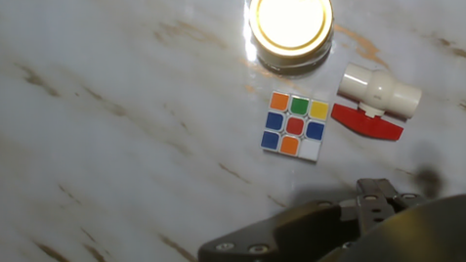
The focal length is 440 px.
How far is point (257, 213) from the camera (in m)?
0.451
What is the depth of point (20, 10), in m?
0.454
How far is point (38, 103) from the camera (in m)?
0.452
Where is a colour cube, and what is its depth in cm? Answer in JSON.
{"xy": [293, 135], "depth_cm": 40.1}
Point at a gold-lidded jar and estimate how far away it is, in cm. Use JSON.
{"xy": [290, 21], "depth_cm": 37.1}
